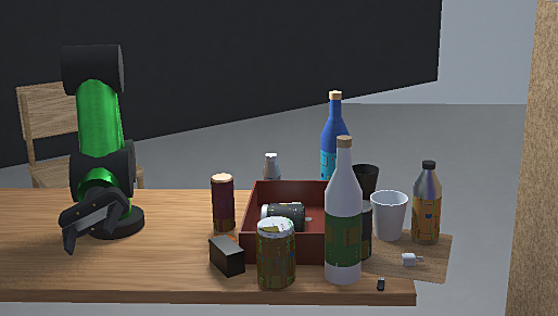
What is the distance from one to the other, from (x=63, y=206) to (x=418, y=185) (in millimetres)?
928

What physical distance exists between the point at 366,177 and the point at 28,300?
832mm

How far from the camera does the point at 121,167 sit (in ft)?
3.953

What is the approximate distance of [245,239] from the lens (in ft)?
4.228

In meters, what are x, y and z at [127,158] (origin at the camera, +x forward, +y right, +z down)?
(1.215, -0.299, -0.001)

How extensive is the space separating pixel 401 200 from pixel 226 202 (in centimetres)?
41.3

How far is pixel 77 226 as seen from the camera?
3.711 ft

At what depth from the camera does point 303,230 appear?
1347mm

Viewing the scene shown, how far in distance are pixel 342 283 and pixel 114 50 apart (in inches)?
26.17

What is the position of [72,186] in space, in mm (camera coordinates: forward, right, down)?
(1191, -397, 53)

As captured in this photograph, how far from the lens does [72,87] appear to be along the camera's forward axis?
4.059 ft

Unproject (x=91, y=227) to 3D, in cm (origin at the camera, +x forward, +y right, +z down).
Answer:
(114.4, -34.4, 12.8)

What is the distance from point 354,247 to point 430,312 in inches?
59.26

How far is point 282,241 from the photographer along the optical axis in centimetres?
117.3

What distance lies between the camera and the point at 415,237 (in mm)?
1367

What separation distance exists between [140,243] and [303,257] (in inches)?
15.36

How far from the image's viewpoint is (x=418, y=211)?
1.341m

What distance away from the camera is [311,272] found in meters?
1.270
